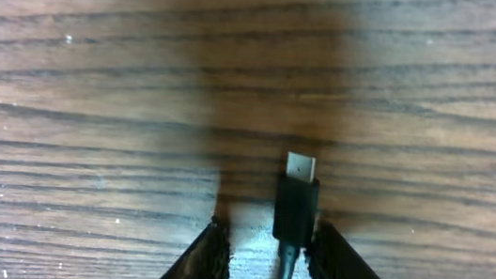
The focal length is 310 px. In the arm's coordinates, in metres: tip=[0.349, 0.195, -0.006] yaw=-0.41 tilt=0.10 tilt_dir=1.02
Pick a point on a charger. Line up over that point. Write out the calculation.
Charger: at (295, 207)
Spot straight below the gripper: (277, 236)
Offset right in the picture: about 0.006 m
Offset up in the picture: about 0.012 m
Picture right, in the arm's axes = (cos(yaw), sin(yaw)) = (cos(-0.41), sin(-0.41)) = (0.917, -0.399)
Picture up, in the arm's axes = (-sin(yaw), cos(yaw)) = (0.399, 0.917)
Move = offset right * picture right + offset up * picture up = 0.006 * (0.917, -0.399) + 0.012 * (0.399, 0.917) = (0.010, 0.009) m
Target = tip + move = (0.349, 0.195) + (0.010, 0.009) = (0.359, 0.204) m
Distance to move = sqrt(0.010^2 + 0.009^2) = 0.013 m
Lined up to begin with (within 0.02 m)? 0.013 < 0.02, so yes
